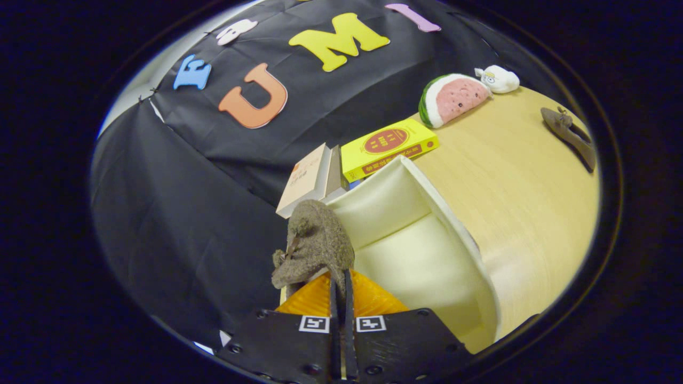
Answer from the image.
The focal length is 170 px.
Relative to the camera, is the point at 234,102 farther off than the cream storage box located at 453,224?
Yes

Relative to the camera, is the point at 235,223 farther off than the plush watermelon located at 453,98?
Yes

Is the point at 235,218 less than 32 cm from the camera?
No

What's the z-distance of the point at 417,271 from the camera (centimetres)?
23.5 cm

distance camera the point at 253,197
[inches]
34.8 in

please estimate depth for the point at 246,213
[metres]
0.818 m

